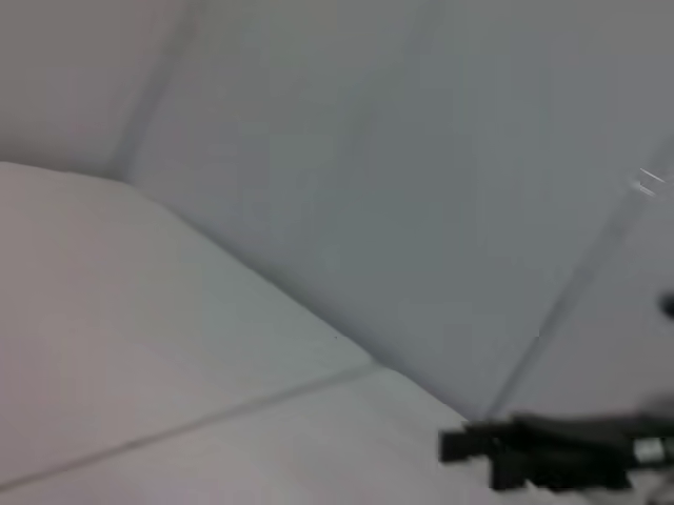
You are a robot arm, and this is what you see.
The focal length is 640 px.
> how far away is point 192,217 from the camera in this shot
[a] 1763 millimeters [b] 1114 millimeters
b
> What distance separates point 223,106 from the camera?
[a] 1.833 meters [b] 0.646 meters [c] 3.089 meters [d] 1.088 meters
d
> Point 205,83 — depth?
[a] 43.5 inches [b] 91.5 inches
a
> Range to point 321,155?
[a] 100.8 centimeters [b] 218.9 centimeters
a
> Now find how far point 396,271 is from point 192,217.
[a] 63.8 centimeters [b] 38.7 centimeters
b
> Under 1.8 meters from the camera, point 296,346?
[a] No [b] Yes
b
